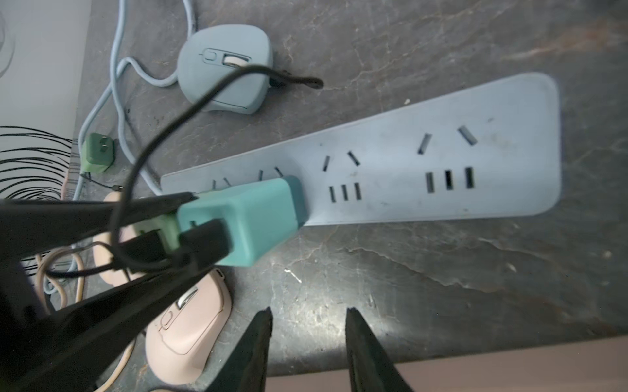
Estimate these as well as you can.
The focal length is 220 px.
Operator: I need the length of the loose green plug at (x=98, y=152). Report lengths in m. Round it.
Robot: Around 0.06 metres.
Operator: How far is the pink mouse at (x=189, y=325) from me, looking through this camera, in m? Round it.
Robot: Around 0.16 metres.
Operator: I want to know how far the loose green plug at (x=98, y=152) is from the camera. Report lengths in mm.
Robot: Around 313 millimetres.
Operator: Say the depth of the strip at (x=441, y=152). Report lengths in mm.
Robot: Around 82 millimetres.
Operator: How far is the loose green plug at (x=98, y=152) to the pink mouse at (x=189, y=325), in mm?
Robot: Around 298 millimetres.
